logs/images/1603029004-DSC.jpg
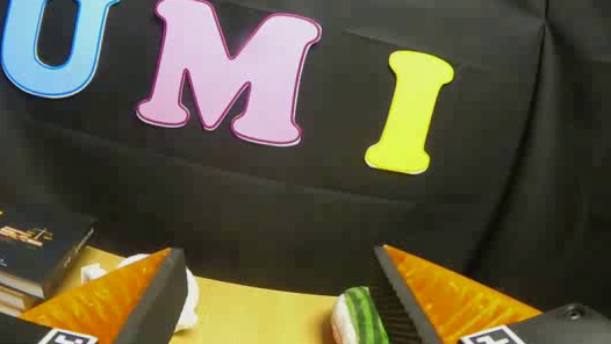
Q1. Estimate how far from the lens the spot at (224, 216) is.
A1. Roughly 86.3 centimetres.

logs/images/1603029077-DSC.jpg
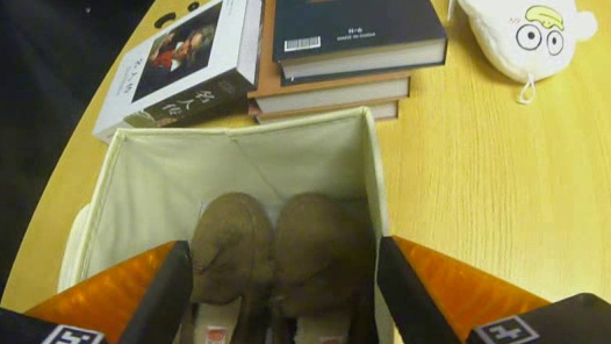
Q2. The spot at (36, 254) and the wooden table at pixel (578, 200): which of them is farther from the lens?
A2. The spot at (36, 254).

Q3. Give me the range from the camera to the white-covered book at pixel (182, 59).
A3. Roughly 42.2 centimetres.

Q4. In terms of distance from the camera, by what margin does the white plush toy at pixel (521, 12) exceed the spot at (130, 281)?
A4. Roughly 21.4 centimetres.

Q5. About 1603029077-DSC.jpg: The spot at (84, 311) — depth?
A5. Roughly 9.6 centimetres.

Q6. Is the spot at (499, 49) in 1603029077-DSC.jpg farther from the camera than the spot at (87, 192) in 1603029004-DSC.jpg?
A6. No.

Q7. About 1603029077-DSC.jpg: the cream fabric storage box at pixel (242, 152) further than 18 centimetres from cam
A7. Yes.

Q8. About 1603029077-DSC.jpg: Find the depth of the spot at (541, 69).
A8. Roughly 35.9 centimetres.

